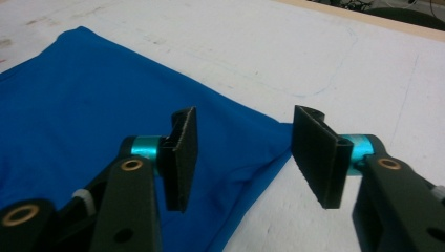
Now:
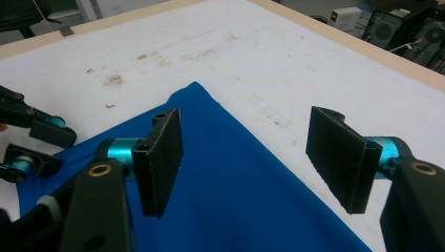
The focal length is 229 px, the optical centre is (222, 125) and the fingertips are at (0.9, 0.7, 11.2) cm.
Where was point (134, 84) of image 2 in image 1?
[24, 42]
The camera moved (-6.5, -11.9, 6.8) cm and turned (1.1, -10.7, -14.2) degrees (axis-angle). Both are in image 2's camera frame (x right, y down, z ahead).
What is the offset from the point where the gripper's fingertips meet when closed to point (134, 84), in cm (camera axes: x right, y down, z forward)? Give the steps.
In image 1: (24, 42)
Lens distortion: small
With the camera's turn undone = (24, 42) rotated by (-1.1, 10.7, 14.2) degrees = (111, 21)
Disparity in y = 21 - 84 = -63 px
Pixels from centre = 21 - 125 = -104 px
Depth = (focal length × move down - pixels from centre × move ahead) / disparity = (229 × (-11.9) - (-104) × 6.8) / (-63) = (-2725.1 - (-707.2)) / (-63) = -2017.9 / (-63) = 32.0 cm
Right of the camera = (x - centre x) × depth / focal length = (134 - 222) × 32.0 / 229 = -12.3 cm
Down from the camera = (y - centre y) × depth / focal length = (84 - 125) × 32.0 / 229 = -5.7 cm
Offset = (right, down, depth) - fingertips = (-12.3, -5.7, 32.0) - (0.9, 0.7, 11.2) = (-13.2, -6.4, 20.8) cm
Would the fingertips close on that exact spot? no
